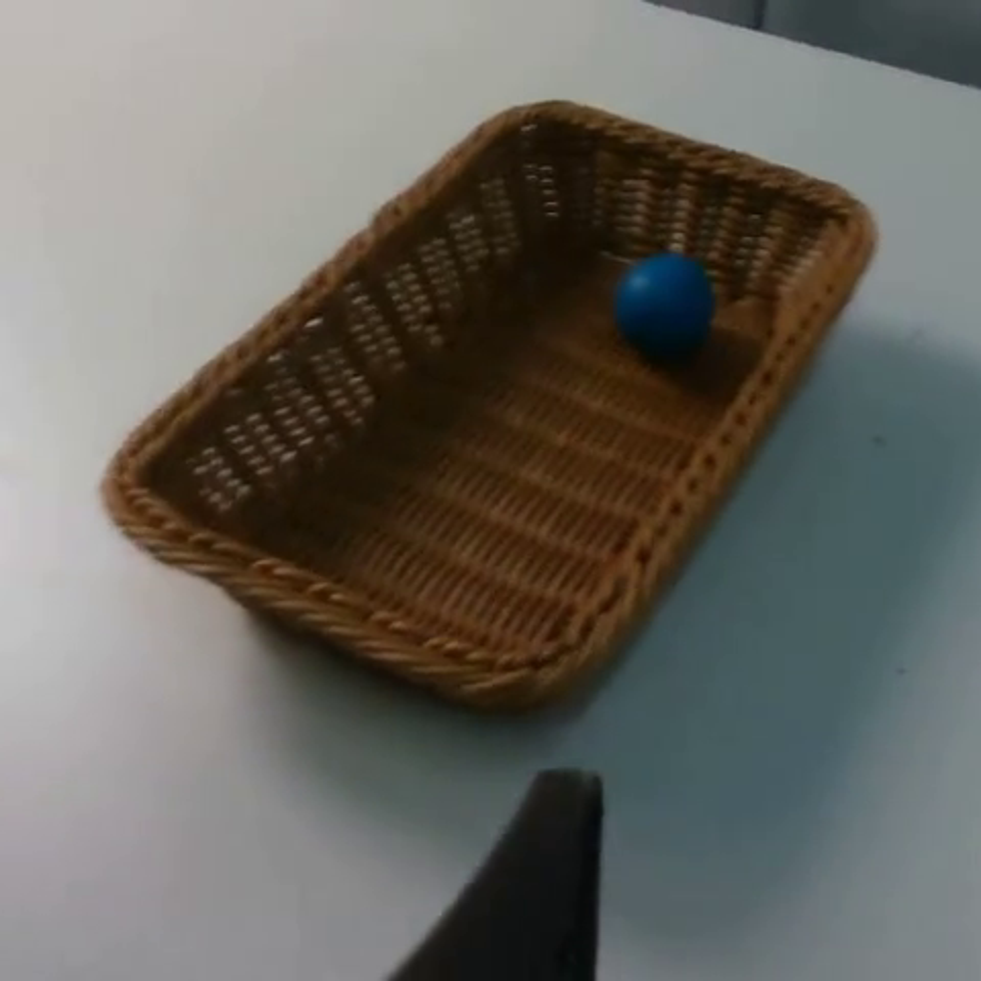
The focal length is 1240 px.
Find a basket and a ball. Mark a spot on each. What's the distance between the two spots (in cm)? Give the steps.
Basket: pixel (330, 620), depth ≈ 40.0 cm
Ball: pixel (665, 305), depth ≈ 54.1 cm
Difference in the image plane ≈ 16.7 cm
Depth difference = 54.1 − 40.0 = 14.1 cm
Total distance = √(difference in the image plane² + depth difference²) = √(16.7² + 14.1²) = 21.9 cm
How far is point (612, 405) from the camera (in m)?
0.549
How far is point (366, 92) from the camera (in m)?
0.724
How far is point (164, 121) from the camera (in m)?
0.698
